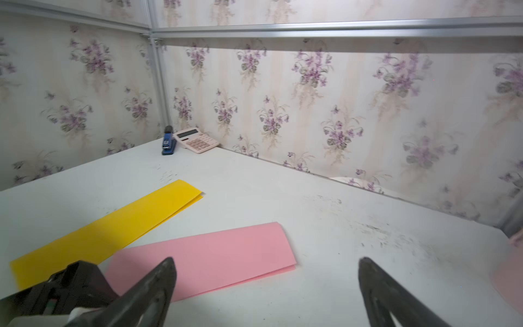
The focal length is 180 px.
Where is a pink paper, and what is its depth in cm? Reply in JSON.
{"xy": [227, 258], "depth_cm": 31.9}
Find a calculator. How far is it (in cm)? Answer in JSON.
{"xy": [193, 140], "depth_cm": 73.5}
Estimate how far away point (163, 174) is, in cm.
52.5
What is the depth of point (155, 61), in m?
0.778
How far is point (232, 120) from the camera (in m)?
0.758
